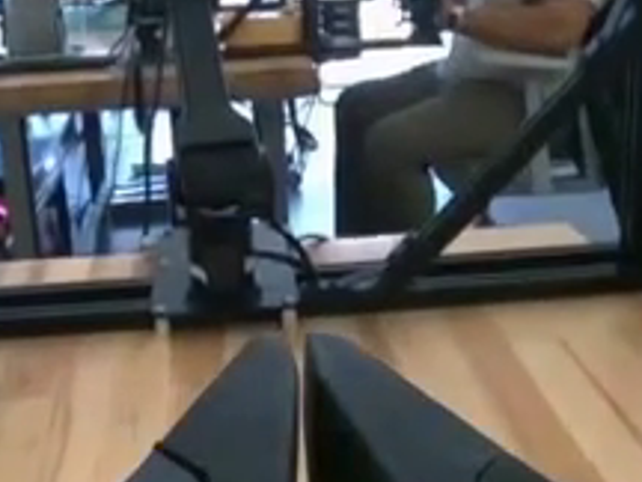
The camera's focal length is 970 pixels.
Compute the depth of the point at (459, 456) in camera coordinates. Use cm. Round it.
8 centimeters

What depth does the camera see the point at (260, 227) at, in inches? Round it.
35 inches

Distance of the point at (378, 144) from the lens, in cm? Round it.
260 centimeters

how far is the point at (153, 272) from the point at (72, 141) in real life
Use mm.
2228 millimeters

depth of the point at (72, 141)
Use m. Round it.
2.96 meters

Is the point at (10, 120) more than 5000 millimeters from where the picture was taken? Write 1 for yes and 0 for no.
0

